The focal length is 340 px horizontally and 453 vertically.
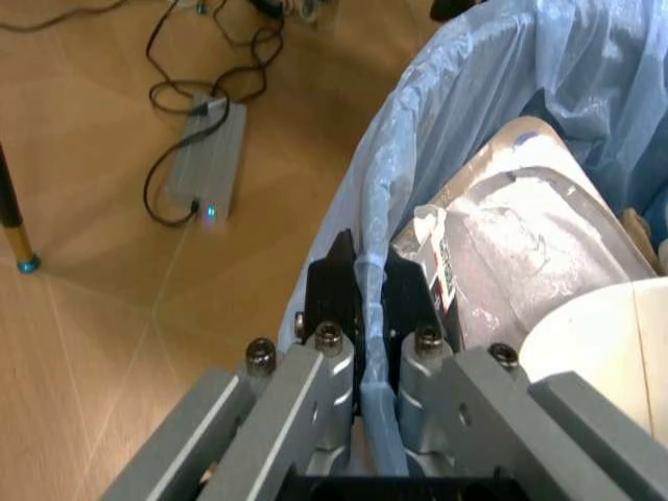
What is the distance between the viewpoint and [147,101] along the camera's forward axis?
872 mm

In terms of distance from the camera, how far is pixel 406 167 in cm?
12.7

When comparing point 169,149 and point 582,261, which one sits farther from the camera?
point 169,149

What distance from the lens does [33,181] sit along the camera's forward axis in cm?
71.1

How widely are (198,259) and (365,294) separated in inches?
27.50

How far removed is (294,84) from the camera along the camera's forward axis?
1052 millimetres

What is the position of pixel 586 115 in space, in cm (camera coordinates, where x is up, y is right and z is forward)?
(5.3, 13.1, 17.3)

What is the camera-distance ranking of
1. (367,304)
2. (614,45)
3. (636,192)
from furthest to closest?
(636,192), (614,45), (367,304)

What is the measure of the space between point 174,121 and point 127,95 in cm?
13.0

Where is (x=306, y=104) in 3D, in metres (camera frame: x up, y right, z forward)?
(0.336, -0.077, 1.028)

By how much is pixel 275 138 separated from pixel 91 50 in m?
0.51

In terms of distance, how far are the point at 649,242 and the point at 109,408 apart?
716 millimetres

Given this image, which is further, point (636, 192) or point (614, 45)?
point (636, 192)

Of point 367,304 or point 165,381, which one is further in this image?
point 165,381

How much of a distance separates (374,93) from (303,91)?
0.25 metres

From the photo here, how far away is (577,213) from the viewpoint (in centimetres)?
16.0

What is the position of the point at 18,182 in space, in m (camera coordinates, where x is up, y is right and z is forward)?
(0.110, -0.655, 0.703)

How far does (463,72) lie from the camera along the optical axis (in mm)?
145

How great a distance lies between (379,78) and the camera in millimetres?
1182

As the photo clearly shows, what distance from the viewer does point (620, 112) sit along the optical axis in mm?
171

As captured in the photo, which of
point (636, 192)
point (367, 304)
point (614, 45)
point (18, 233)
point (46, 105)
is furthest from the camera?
point (46, 105)

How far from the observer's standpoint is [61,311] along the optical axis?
2.039 feet

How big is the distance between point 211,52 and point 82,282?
62.1 centimetres
